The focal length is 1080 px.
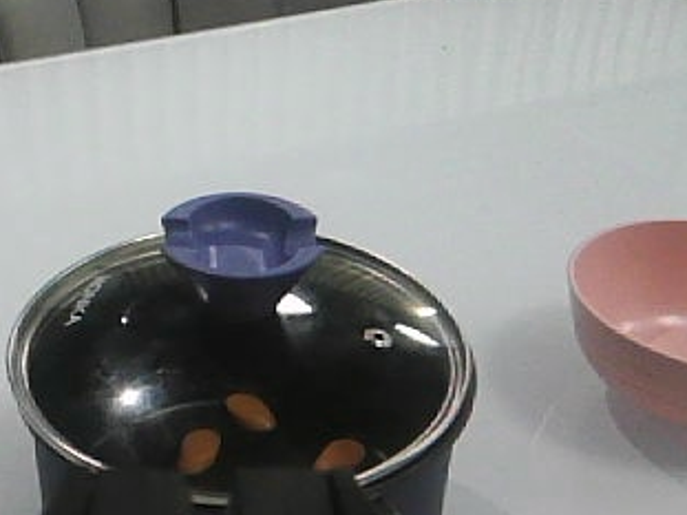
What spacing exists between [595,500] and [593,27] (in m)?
0.63

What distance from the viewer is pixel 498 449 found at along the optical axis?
500mm

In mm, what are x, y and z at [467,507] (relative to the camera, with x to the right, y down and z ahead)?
(52, 106, 469)

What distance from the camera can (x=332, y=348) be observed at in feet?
1.33

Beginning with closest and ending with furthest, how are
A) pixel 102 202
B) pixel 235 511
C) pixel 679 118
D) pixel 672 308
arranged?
1. pixel 235 511
2. pixel 672 308
3. pixel 102 202
4. pixel 679 118

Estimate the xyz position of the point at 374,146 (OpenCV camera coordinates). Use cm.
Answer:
(2.1, -7.8, 77.8)

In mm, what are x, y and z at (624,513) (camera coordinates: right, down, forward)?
(116, 108, 472)

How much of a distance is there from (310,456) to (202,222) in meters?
0.10

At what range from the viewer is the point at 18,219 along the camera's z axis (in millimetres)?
662

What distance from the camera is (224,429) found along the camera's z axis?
0.37 m

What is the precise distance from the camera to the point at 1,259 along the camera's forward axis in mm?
619

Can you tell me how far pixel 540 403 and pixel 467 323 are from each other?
71mm

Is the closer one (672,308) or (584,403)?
(584,403)

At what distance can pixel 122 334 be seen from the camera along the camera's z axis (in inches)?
15.78

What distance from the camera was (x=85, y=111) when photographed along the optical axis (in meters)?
0.81

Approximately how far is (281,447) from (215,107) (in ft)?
1.64

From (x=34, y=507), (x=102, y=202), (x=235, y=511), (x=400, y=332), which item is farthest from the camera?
(x=102, y=202)

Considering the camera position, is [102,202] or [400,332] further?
[102,202]

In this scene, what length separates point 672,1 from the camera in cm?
108.6

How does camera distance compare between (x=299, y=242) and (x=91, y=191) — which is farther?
(x=91, y=191)

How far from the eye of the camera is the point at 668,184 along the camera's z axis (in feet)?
2.45

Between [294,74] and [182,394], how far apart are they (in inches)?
21.50

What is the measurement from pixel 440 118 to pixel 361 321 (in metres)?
0.43
